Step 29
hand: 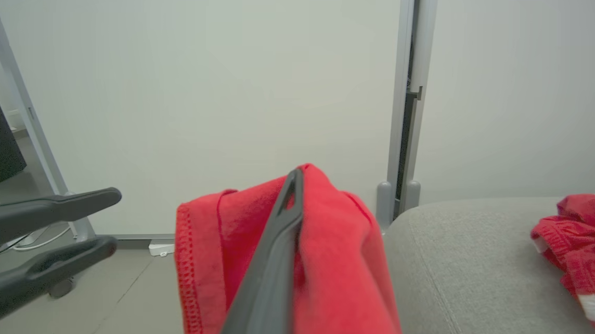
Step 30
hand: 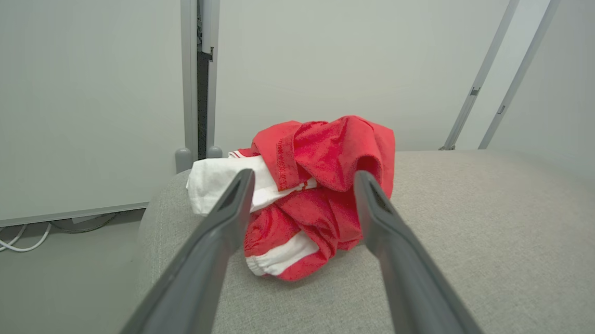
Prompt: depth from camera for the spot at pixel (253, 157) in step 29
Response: ~27.7 inches

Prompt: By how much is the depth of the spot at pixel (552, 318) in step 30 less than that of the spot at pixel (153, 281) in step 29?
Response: 20.8 inches

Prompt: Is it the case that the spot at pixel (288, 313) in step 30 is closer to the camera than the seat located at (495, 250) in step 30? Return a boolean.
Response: true

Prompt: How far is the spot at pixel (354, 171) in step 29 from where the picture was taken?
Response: ~27.8 inches

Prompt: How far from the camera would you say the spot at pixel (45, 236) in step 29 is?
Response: ~39.0 inches

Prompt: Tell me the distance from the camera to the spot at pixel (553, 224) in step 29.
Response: ~9.6 inches

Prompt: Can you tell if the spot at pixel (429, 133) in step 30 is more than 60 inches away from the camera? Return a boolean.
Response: false

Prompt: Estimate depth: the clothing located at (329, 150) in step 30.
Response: ~8.5 inches

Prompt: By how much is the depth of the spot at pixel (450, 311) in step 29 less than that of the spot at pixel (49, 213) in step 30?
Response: 14.2 inches

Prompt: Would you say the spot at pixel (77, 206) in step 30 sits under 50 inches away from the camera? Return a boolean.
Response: true

